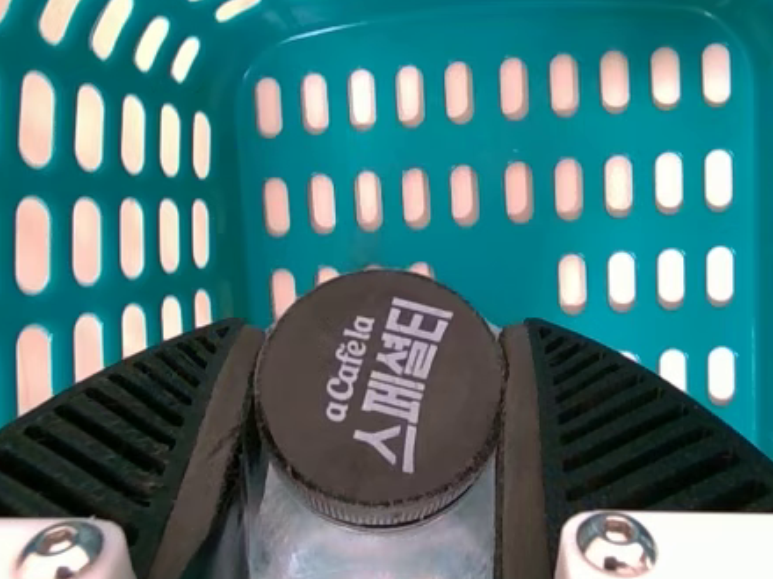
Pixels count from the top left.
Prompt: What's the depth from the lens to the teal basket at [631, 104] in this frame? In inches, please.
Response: It's 9.8in away.

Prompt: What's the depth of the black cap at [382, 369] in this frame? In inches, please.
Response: It's 4.2in away.

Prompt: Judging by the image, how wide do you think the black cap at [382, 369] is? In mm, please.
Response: It measures about 39mm.

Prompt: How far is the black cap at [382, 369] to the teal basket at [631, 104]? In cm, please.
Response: Looks like 18.0cm.

